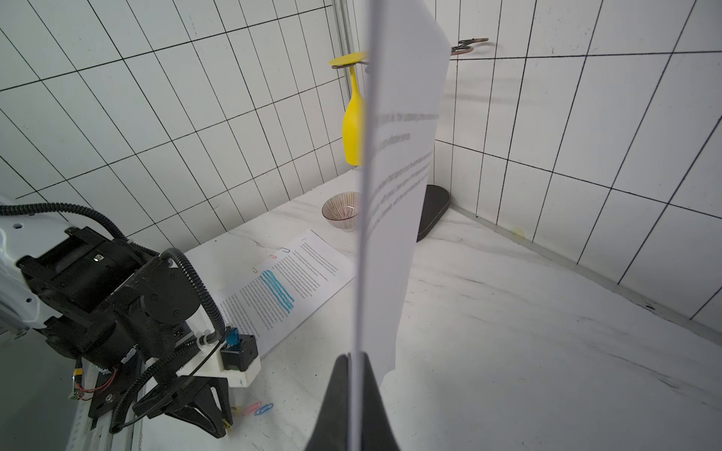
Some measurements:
<question>Could you estimate how far the spot at (200, 315) is from the camera (cm)? Format: JSON</question>
<answer>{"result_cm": 31.8}</answer>
<question>Distance of the spot at (463, 166) from the lens (cm)? Format: JSON</question>
<answer>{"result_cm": 58.8}</answer>
<question>If I'm looking through this camera, how far away is the spot at (241, 16) (cm)? Format: JSON</question>
<answer>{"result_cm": 62.3}</answer>
